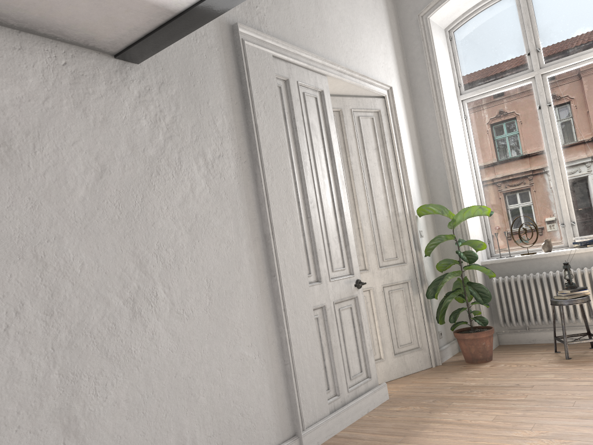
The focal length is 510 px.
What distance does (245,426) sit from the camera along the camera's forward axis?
3006 millimetres

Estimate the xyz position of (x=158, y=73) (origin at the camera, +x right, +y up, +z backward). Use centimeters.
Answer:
(-79, 88, -295)

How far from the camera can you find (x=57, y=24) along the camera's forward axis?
2316 millimetres

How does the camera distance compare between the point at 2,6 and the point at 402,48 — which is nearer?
the point at 2,6

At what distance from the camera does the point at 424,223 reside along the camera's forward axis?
5.60 metres

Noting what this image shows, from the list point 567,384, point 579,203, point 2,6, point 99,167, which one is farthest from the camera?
point 579,203

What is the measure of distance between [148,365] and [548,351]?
4.11m

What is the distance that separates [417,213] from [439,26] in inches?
92.7

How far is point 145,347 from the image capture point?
8.40 ft

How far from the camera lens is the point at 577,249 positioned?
5169 millimetres

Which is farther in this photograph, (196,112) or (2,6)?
(196,112)

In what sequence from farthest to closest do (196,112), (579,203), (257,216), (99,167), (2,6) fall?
(579,203) → (257,216) → (196,112) → (99,167) → (2,6)

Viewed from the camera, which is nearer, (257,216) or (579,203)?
(257,216)

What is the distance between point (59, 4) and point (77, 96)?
0.45 metres

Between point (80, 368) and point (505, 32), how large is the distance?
560 cm

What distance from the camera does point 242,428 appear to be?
2982 millimetres

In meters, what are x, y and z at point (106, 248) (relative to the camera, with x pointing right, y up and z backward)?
(-0.92, -0.10, -2.48)

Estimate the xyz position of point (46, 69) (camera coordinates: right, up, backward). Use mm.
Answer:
(-1167, 736, -2399)

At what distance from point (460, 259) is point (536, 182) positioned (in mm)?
1365

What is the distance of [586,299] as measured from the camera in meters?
4.67

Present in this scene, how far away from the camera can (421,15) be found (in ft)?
19.1

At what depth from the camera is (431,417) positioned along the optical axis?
12.0 feet

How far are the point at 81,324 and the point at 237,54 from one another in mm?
2104
